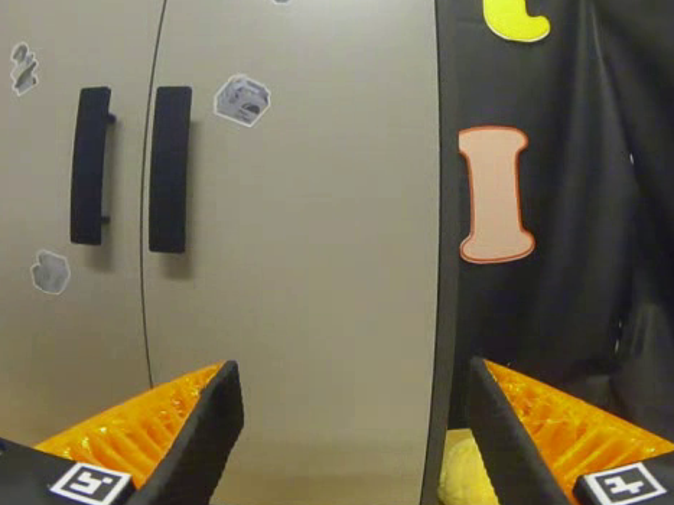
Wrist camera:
Question: How far off is the spot at pixel (81, 173) from whoever took this picture?
Answer: 14in

Question: Is the spot at pixel (438, 354) more distant from the camera than 6in? Yes or no?
Answer: yes

Question: What is the depth value of the spot at pixel (348, 136)?
Answer: 14in

Question: Compute the depth of the spot at pixel (414, 93) in camera coordinates.
Answer: 14in

Question: So how far away from us is the spot at pixel (409, 240) in this picture?
Answer: 15in

Question: For the spot at pixel (670, 280) and the spot at pixel (166, 18), whose distance to the camera is larger?
Answer: the spot at pixel (670, 280)

Question: Say how far the spot at pixel (348, 136) is from the spot at pixel (670, 280).
Answer: 24in

